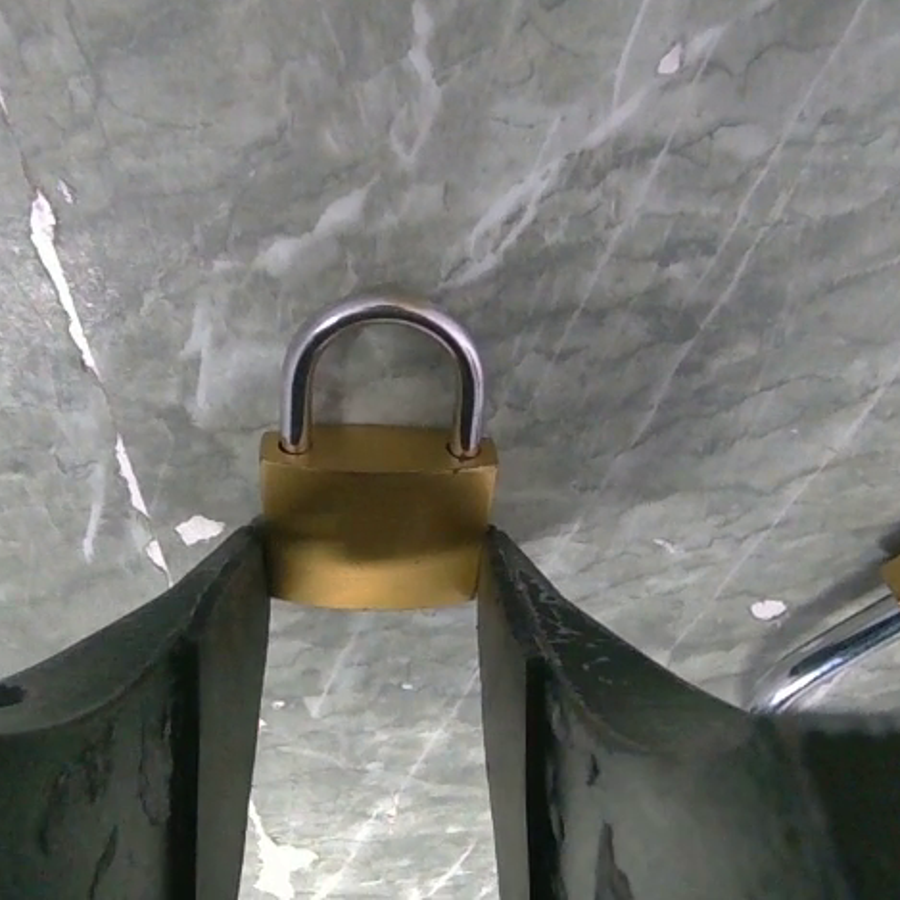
> Fingertips to the brass padlock @ (377,492), what's the distance?
[1] 1.0 centimeters
[2] 2.1 centimeters
2
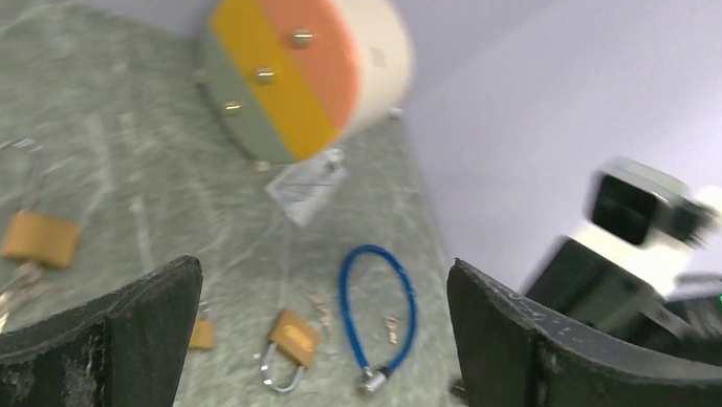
> Fingertips to the brass padlock @ (41,236), what's the distance?
[1] 75.9 centimeters
[2] 39.5 centimeters
2
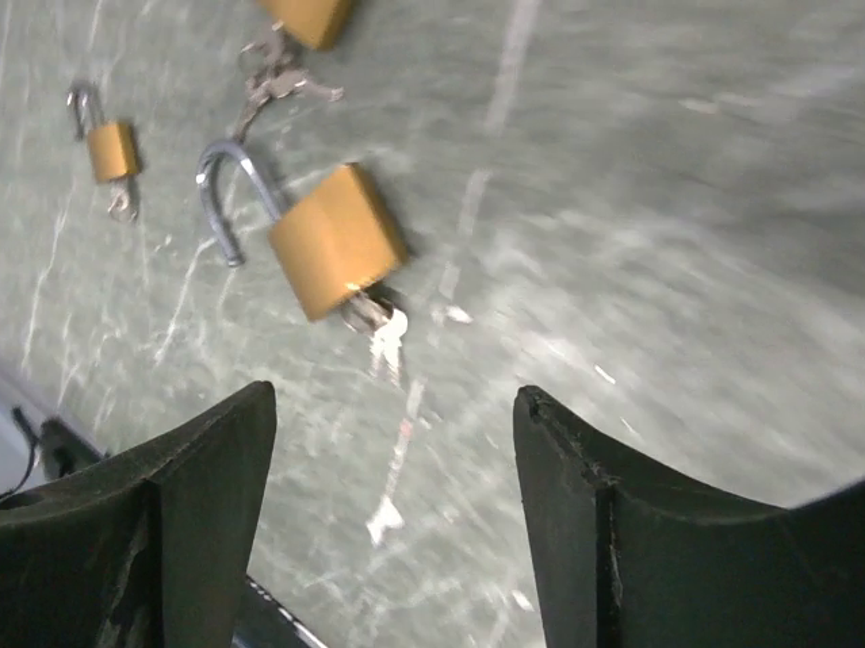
> Fingertips to the brass padlock @ (106,135), what's the distance?
[1] 21.0 centimeters
[2] 14.5 centimeters
[3] 30.5 centimeters
3
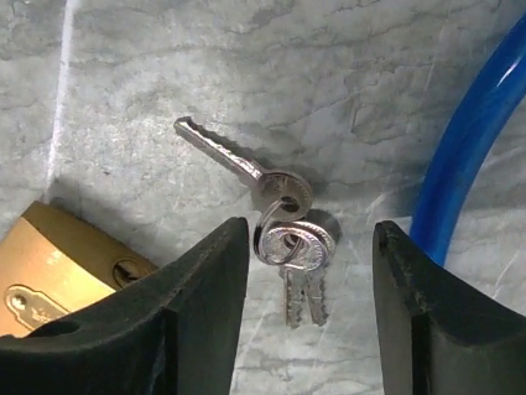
> Fingertips to the brass padlock @ (57,265), what's the distance?
[1] 7.4 centimeters
[2] 0.8 centimeters
[3] 3.5 centimeters
[4] 1.6 centimeters
1
